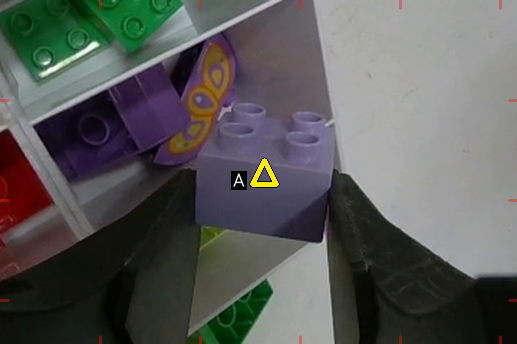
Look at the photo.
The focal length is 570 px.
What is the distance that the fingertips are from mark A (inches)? Approximately 0.7 inches
